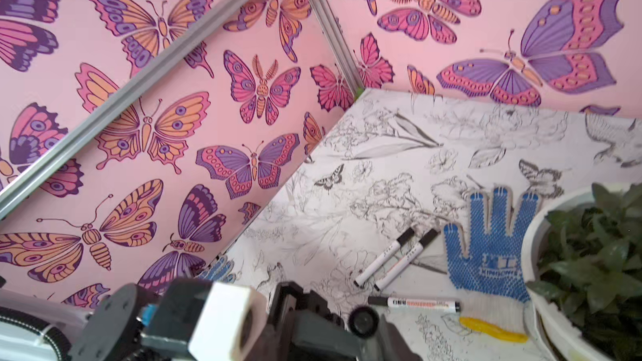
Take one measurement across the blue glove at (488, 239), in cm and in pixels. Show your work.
True size ≈ 16.6 cm
Edge pixels: (482, 293), (495, 188)
Size in the image = √((495 - 482)² + (293 - 188)²) = 106 px
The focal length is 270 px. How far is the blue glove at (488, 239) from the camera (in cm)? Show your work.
Distance from the camera = focal length · true size / size in the image = 270 · 16.6 / 106 = 42.3 cm
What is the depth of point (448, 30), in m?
0.55
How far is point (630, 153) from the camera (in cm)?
39.3
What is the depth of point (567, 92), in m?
0.47
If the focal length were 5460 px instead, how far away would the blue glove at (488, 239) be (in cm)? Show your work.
Distance from the camera = focal length · true size / size in the image = 5460 · 16.6 / 106 = 855.1 cm
